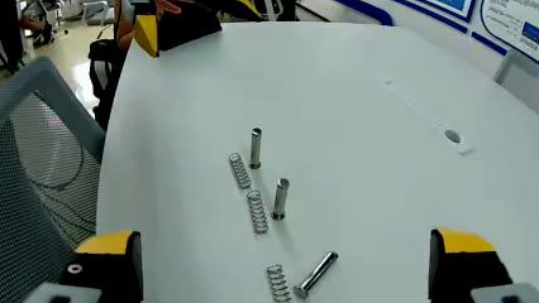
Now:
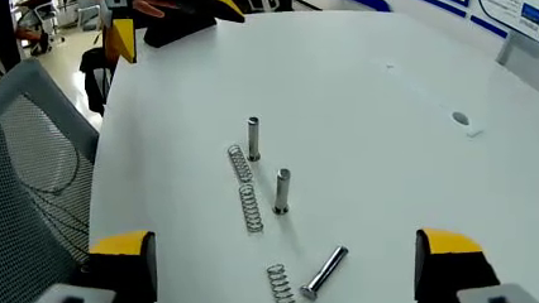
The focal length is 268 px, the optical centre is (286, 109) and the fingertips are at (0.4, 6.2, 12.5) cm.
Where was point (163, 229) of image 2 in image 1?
[168, 229]
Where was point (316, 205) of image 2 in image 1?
[312, 212]
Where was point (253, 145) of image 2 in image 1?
[255, 154]
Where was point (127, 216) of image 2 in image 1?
[134, 216]
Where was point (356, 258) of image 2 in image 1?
[346, 263]
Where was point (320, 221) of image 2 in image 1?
[316, 226]
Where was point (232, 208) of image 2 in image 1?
[231, 212]
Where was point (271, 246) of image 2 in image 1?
[271, 248]
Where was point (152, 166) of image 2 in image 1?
[158, 168]
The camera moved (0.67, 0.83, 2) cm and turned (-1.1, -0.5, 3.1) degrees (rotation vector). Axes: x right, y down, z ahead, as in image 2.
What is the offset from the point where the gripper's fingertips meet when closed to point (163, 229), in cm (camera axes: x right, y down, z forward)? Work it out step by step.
In image 1: (168, 229)
Lens distortion: too large to triangulate
Depth by eye ≈ 22.8 cm
Right of the camera ≈ -12.3 cm
Down from the camera ≈ 12.0 cm
Offset = (right, down, depth) − fingertips = (-12.3, 12.0, 22.8) − (0.4, 6.2, 12.5) = (-12.7, 5.8, 10.3) cm
Between the fingers? no
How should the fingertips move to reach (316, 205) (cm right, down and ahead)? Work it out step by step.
In image 1: (312, 212)
Lens distortion: small
Without the rotation = (312, 212) rotated by (1.1, 0.5, -3.1) degrees = (320, 205)
Shift in x = 320 − 316 = 4 px, too small to triangulate
Depth by eye ≈ 27.3 cm
Right of the camera ≈ 3.2 cm
Down from the camera ≈ 10.3 cm
Offset = (right, down, depth) − fingertips = (3.2, 10.3, 27.3) − (0.4, 6.2, 12.5) = (2.8, 4.1, 14.8) cm
Between the fingers? no
